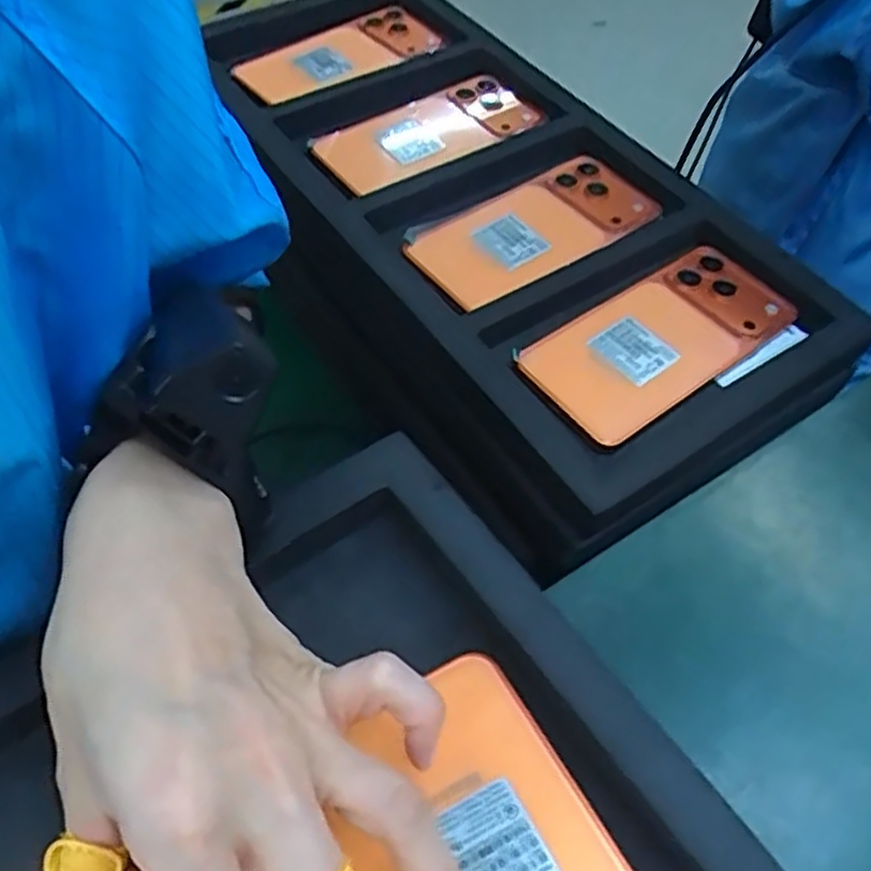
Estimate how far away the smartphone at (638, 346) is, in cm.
43.9
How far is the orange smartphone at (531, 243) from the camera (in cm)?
48.4
